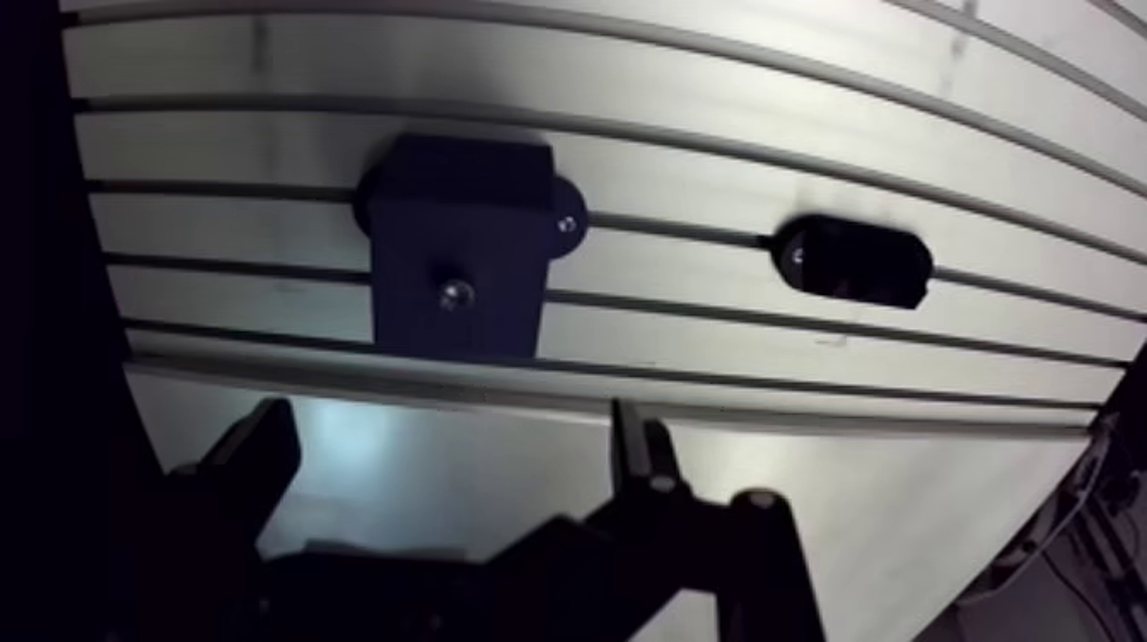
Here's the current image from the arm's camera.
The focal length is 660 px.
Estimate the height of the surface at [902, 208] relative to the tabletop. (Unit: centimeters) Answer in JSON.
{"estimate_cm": 0.0}
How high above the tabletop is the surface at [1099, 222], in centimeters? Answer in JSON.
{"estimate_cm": 0.0}
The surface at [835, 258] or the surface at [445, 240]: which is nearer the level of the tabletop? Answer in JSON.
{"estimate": "surface at [835, 258]"}
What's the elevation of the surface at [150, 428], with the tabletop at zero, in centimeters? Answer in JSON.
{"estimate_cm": 1.6}
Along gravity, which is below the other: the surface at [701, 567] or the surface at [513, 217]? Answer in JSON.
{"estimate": "surface at [513, 217]"}
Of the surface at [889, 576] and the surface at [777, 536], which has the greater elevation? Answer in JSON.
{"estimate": "surface at [777, 536]"}
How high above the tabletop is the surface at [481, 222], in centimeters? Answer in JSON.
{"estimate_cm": 6.9}
